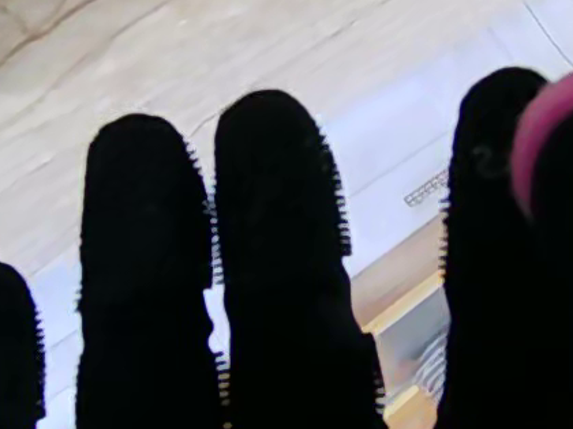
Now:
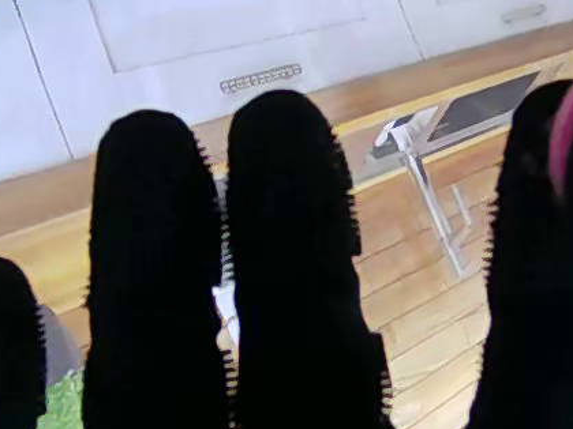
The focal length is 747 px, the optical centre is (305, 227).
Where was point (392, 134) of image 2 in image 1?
out of view
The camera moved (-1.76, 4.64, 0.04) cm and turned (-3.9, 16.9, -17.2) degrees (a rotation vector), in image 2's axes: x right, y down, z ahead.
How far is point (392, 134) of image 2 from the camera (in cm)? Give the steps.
Same point in image 1: out of view, so can't triangulate
Estimated depth ≈ 64.5 cm
